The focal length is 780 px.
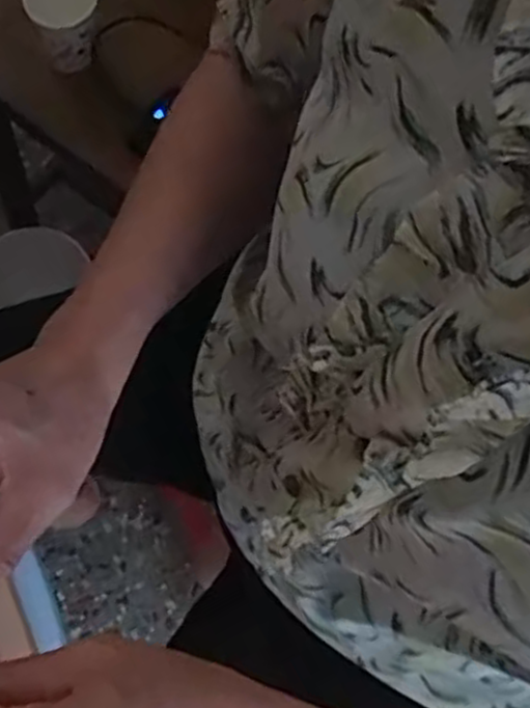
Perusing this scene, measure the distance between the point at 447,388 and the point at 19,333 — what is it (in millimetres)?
449

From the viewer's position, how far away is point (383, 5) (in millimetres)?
278

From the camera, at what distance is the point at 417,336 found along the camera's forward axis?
0.921 feet

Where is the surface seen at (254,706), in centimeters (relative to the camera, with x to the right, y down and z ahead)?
(-0.4, 11.5, 25.4)

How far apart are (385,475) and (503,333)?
0.198 feet

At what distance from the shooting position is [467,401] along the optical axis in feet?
0.81

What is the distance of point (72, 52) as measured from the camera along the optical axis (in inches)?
30.30

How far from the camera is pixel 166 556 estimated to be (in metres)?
1.08

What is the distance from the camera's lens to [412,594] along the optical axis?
0.31 meters

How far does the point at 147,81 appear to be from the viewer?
0.77m

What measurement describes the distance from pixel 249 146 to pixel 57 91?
19.19 inches

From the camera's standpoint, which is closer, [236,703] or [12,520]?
[236,703]

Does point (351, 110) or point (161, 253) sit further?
point (161, 253)

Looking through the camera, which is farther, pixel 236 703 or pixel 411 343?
pixel 411 343

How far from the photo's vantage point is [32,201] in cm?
117.9

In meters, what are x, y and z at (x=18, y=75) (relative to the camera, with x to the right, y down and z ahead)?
(-0.260, -0.289, 0.799)

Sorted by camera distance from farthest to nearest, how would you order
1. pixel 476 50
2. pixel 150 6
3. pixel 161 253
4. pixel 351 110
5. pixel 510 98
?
pixel 150 6
pixel 161 253
pixel 351 110
pixel 476 50
pixel 510 98

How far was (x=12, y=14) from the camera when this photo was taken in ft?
2.57

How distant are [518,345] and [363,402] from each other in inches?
2.88

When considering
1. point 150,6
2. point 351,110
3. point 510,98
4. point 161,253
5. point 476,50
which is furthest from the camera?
point 150,6

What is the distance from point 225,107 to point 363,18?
13.8 cm

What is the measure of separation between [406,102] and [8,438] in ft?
0.62

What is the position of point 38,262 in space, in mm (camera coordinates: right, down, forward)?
(-314, -125, 1051)
